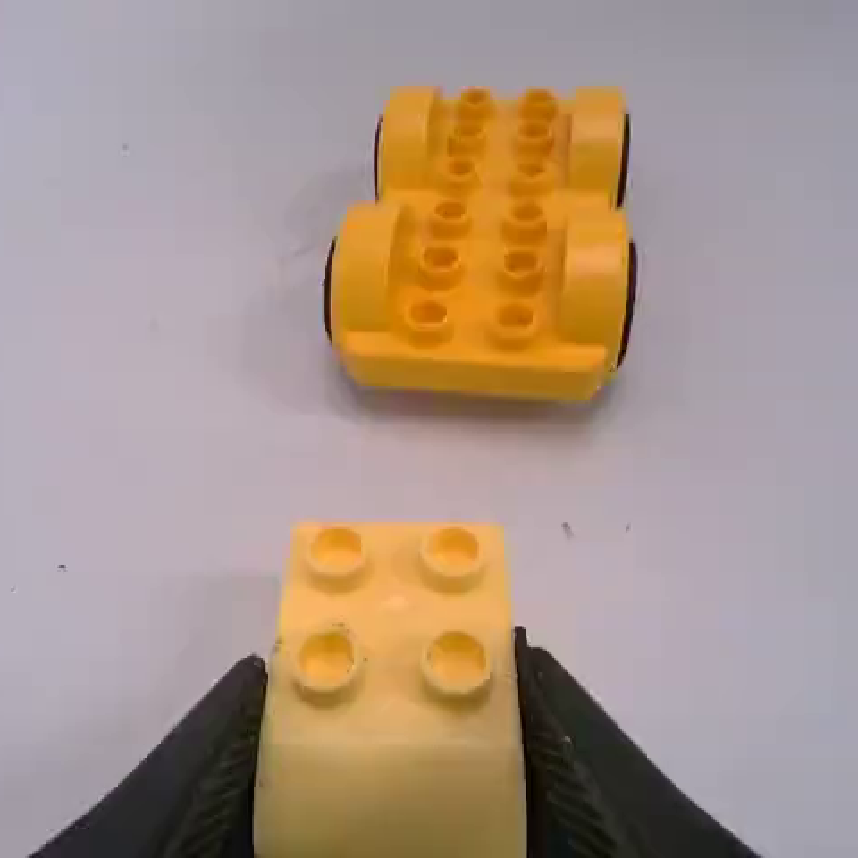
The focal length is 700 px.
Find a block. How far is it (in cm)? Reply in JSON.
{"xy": [394, 731], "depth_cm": 8.4}
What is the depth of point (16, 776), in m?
0.112
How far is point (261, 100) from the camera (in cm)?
23.7
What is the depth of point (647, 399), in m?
0.147
